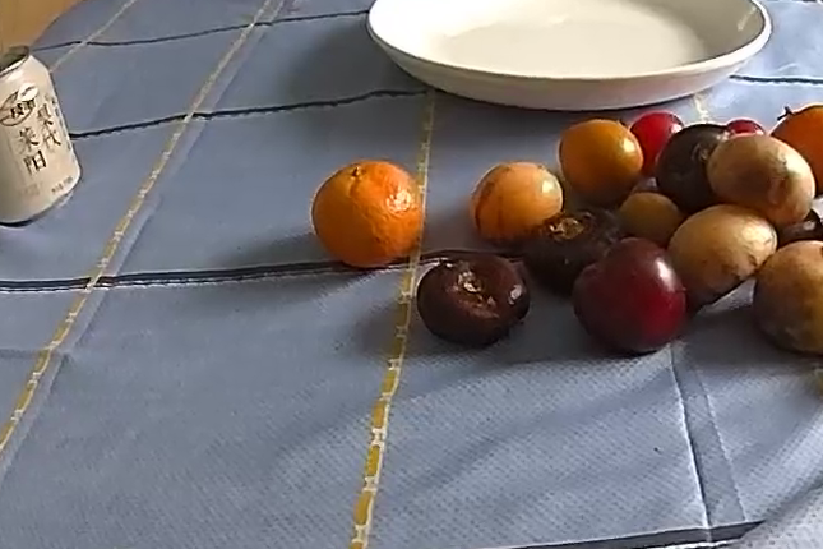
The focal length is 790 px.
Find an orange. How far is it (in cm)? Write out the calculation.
Location: (370, 203)
Edge pixels: (311, 215), (422, 215)
Size in pixels = 422 - 311 = 111 px
Actual size ≈ 4.7 cm
Distance = focal length * actual size / size in pixels = 790 * 4.7 / 111 = 33.5 cm
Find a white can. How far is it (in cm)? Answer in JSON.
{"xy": [8, 128], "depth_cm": 35.0}
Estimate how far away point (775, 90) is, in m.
0.448
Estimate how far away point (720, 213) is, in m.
0.289
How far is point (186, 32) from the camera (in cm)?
58.3
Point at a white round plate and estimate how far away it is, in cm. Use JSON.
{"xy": [526, 31], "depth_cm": 51.4}
